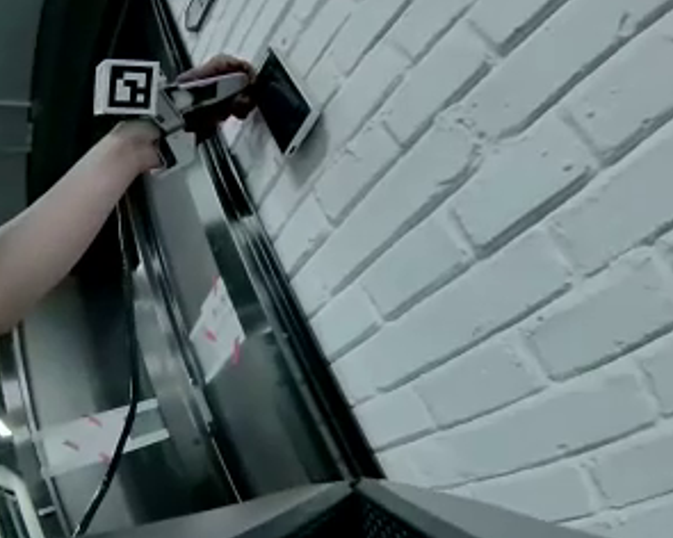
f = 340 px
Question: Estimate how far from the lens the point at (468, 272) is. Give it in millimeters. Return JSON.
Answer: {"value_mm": 291}

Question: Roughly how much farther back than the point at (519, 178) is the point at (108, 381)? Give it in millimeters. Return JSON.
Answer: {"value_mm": 1469}

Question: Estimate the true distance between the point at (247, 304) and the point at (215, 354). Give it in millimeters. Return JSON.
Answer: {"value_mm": 726}

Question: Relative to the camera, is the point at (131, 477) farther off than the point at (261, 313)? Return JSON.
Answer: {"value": true}

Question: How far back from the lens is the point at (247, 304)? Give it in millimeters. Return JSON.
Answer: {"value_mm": 471}

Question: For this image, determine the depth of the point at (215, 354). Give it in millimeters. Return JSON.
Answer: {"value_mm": 1098}

